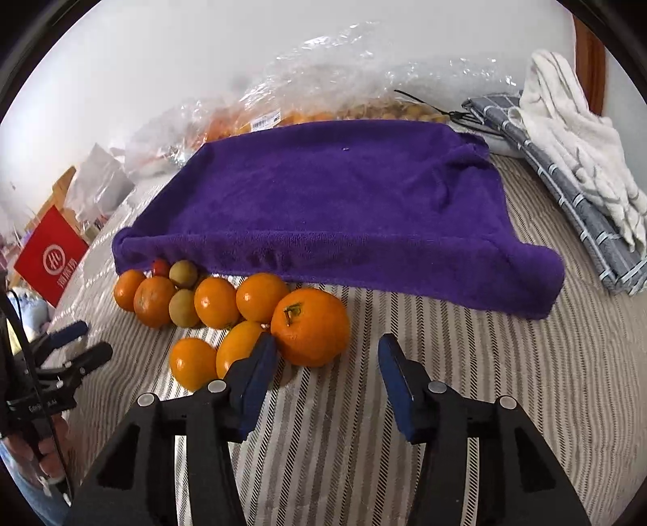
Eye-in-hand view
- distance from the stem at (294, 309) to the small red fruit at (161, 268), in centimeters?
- Straight-line distance, the stem at (294, 309) to the small red fruit at (161, 268): 14.7 centimeters.
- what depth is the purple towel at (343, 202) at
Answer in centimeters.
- In camera coordinates, the purple towel at (343, 202) has a depth of 20.9 centimeters.
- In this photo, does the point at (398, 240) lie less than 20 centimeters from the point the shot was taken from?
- yep
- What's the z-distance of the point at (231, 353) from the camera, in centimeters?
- The range from the camera to the point at (231, 353) is 11.7 centimeters.
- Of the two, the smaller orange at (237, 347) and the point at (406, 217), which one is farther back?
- Between the point at (406, 217) and the smaller orange at (237, 347), the one that lies farther from the camera is the point at (406, 217).
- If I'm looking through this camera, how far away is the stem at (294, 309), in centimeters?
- From where the picture was taken, the stem at (294, 309) is about 11.4 centimeters away.
